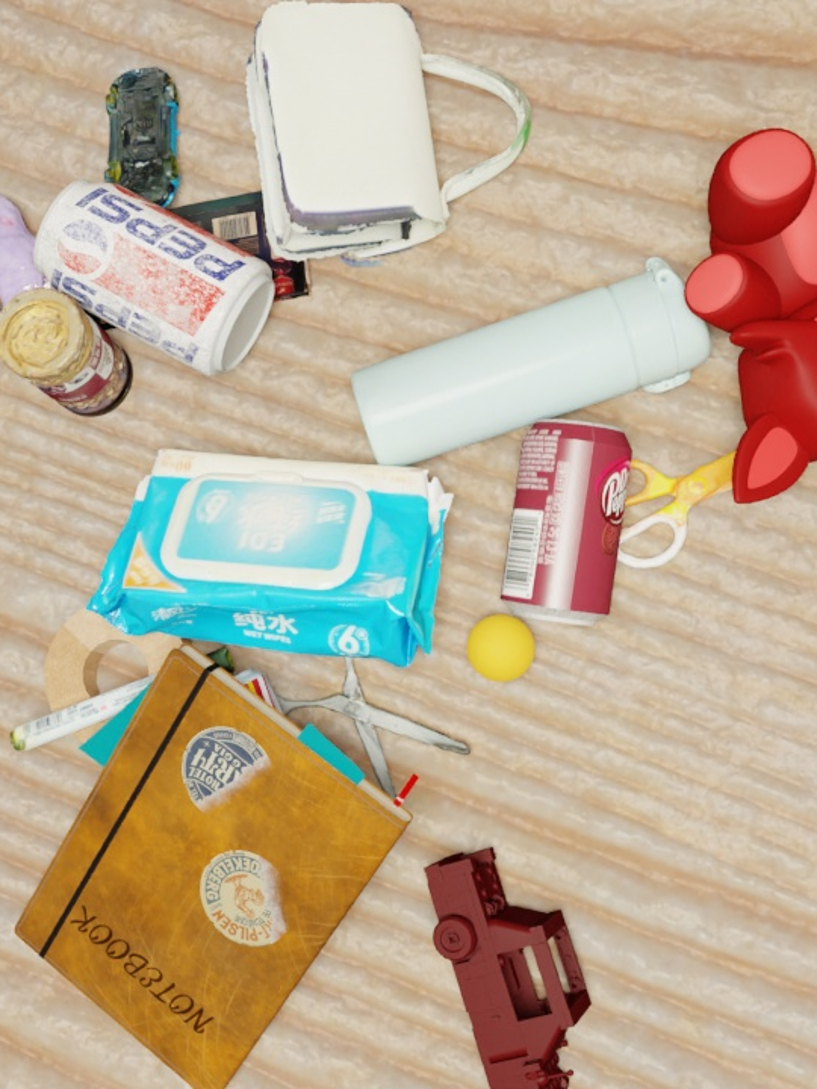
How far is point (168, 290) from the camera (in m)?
0.822
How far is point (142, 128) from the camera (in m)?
0.903
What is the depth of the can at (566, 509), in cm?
80.8
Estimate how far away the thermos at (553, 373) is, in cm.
83.1
